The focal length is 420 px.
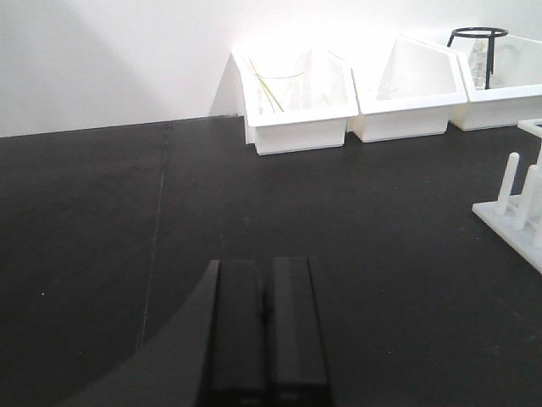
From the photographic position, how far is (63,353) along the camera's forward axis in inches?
12.40

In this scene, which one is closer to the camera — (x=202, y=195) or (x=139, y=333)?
(x=139, y=333)

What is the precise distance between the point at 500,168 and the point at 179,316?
0.540 metres

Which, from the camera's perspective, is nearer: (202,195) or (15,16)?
(202,195)

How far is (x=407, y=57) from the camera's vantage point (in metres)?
0.733

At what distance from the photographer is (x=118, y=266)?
15.85 inches

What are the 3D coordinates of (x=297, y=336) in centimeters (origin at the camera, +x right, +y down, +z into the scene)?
(0.7, 3.0, 8.3)

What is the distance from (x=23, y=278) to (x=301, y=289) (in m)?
0.382

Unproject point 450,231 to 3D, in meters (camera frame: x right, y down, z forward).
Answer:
(0.188, 0.047, 0.415)

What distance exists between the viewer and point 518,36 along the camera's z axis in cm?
78.7

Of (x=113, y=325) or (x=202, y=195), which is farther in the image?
(x=202, y=195)

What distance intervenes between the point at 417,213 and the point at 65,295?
1.165 feet

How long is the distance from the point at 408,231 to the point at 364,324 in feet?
0.450

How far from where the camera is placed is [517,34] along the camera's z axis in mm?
787

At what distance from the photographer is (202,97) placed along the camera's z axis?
0.759 metres

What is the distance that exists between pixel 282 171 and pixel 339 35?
326mm

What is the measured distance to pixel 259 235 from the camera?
1.421 ft

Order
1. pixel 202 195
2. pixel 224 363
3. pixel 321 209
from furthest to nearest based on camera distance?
pixel 202 195 → pixel 321 209 → pixel 224 363

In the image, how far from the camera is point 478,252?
0.386 m

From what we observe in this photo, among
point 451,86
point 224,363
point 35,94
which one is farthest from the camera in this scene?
point 35,94

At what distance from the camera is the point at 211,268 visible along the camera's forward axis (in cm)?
10.9

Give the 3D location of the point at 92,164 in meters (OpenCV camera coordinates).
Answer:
(-0.244, -0.028, 0.615)

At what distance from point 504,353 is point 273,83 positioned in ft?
1.844
